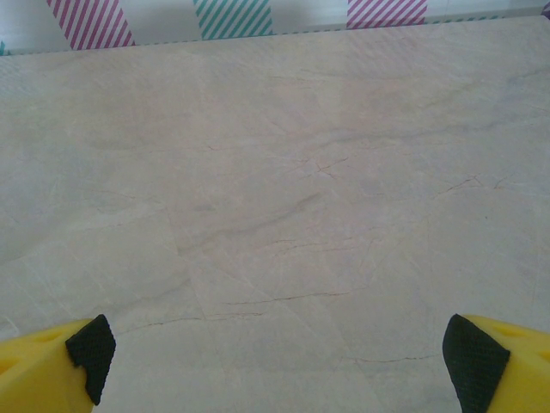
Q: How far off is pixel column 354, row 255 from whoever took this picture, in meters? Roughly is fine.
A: 0.19 m
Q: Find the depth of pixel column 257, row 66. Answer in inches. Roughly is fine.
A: 13 in
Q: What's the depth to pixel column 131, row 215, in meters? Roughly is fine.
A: 0.23 m
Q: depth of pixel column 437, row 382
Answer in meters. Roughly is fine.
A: 0.14 m
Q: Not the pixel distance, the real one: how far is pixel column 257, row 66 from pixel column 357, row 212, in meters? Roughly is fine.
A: 0.21 m
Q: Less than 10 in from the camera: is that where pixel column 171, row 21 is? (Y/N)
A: N
